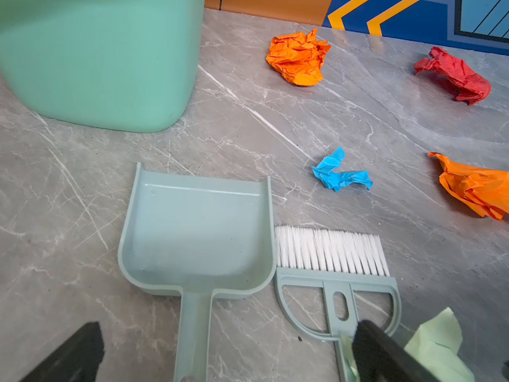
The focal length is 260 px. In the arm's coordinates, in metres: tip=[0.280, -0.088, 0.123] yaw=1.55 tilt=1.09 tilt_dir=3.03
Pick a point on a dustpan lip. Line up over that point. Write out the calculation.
Dustpan lip: pixel (164, 289)
Where the gripper would land: (203, 359)
Gap right in the image ≈ -0.028 m
Gap up in the image ≈ 0.038 m
Image right, in the arm's axes = (cos(yaw), sin(yaw)) = (cos(1.55), sin(1.55)) = (0.021, 1.000)
Image up, in the arm's axes = (-sin(yaw), cos(yaw)) = (-1.000, 0.021)
Move = gap right × image right + gap up × image up = -0.028 × (0.021, 1.000) + 0.038 × (-1.000, 0.021) = (-0.039, -0.027) m
Target = tip + move = (0.280, -0.088) + (-0.039, -0.027) = (0.241, -0.115) m
Distance to move = √((-0.039)² + (-0.027)²) = 0.047 m
Lined up before moving (within 0.02 m)? 0.047 ≥ 0.02, so no
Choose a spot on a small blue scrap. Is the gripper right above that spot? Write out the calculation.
Small blue scrap: pixel (336, 180)
Where the gripper would land: (203, 359)
Gap right in the image ≈ 0.136 m
Gap up in the image ≈ 0.153 m
Image right, in the arm's axes = (cos(yaw), sin(yaw)) = (cos(1.55), sin(1.55)) = (0.021, 1.000)
Image up, in the arm's axes = (-sin(yaw), cos(yaw)) = (-1.000, 0.021)
Move = gap right × image right + gap up × image up = 0.136 × (0.021, 1.000) + 0.153 × (-1.000, 0.021) = (-0.150, 0.139) m
Target = tip + move = (0.280, -0.088) + (-0.150, 0.139) = (0.130, 0.051) m
Distance to move = √((-0.150)² + 0.139²) = 0.205 m
Lined up (within 0.02 m)? 0.205 ≥ 0.02, so no
